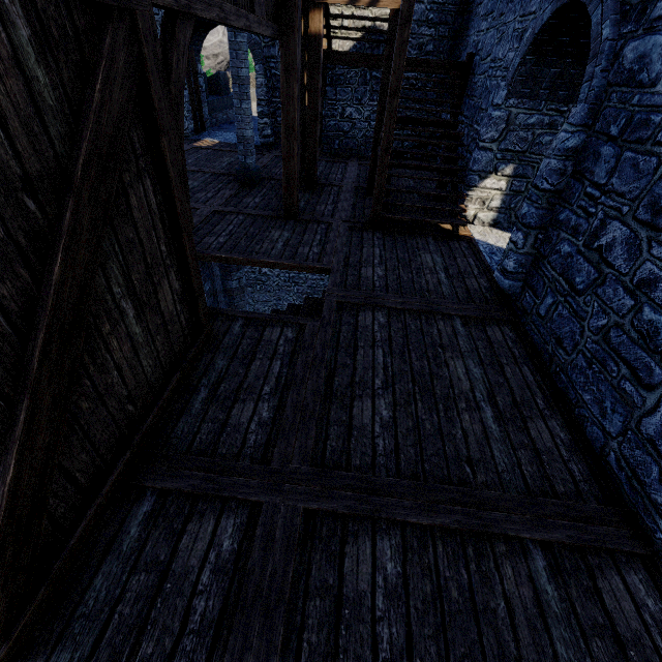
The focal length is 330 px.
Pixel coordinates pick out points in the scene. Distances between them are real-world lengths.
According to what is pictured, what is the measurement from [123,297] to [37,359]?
0.82 m

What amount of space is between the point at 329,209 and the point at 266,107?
7014mm

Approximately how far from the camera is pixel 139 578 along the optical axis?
7.26 ft

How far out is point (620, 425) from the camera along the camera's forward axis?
9.80 ft

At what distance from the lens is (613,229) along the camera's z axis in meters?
3.34

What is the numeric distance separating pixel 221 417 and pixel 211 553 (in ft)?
3.90

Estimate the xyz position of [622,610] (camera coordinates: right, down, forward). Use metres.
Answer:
(1.99, 1.91, 2.26)

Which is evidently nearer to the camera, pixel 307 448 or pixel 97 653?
pixel 97 653

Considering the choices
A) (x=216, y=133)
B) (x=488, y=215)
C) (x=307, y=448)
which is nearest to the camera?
(x=307, y=448)

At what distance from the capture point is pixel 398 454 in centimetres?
309

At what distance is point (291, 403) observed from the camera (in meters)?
3.40

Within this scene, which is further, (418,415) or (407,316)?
(407,316)

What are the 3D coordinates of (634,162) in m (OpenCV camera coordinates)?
(2.92, -1.62, 3.19)

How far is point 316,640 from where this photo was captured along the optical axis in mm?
2037

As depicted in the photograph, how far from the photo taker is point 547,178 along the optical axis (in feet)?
14.0

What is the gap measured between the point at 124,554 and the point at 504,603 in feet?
8.64

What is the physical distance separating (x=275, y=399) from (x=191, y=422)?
826 millimetres

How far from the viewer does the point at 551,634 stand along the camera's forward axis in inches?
84.4

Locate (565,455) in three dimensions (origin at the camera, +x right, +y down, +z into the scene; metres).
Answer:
(2.26, 1.20, 3.20)

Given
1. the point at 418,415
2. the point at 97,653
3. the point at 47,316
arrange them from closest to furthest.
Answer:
the point at 47,316, the point at 97,653, the point at 418,415

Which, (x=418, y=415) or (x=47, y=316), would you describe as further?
(x=418, y=415)

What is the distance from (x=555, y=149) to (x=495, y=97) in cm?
395

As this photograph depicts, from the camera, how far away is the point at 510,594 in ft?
7.52
